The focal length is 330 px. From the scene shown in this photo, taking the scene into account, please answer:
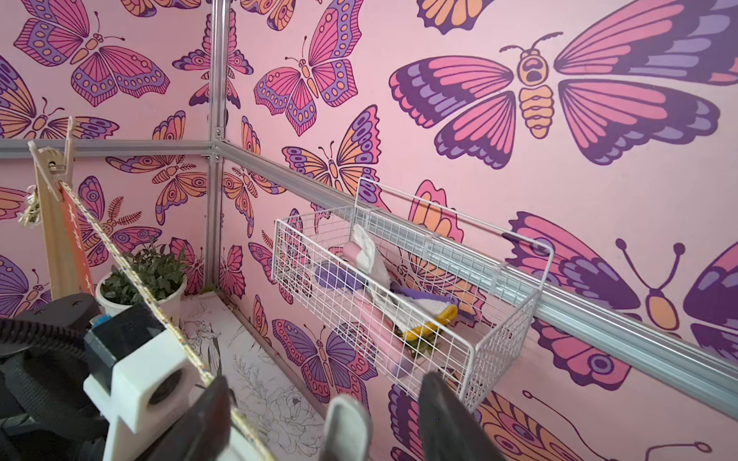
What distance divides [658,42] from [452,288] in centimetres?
31.6

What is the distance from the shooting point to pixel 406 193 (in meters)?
0.50

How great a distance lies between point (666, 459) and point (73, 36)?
1026mm

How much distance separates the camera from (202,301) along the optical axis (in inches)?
33.99

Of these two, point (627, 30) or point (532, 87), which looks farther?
point (532, 87)

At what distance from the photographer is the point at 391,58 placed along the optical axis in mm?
483

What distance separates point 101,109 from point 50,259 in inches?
16.89

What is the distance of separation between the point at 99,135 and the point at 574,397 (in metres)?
0.91

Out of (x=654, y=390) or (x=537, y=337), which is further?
(x=537, y=337)

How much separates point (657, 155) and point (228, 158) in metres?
0.77

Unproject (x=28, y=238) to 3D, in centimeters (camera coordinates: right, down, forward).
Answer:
(-70.2, 1.7, 59.5)

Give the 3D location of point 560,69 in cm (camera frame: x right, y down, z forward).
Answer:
(19.7, -15.9, 36.6)

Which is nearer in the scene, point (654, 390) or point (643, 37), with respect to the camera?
point (643, 37)

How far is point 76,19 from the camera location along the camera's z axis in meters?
0.54

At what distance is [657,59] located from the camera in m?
0.32

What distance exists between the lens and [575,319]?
0.36 meters

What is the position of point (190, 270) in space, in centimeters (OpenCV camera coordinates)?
(-52.1, 10.8, 90.5)

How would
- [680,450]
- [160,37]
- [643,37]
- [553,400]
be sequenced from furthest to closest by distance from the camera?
[160,37] → [553,400] → [680,450] → [643,37]

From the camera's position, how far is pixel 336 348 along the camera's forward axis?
65.5cm

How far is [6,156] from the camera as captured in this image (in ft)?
1.69

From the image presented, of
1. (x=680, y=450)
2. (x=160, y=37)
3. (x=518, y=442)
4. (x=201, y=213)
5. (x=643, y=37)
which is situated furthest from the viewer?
(x=201, y=213)

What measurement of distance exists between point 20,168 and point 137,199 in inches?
8.59

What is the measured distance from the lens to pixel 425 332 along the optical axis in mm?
329
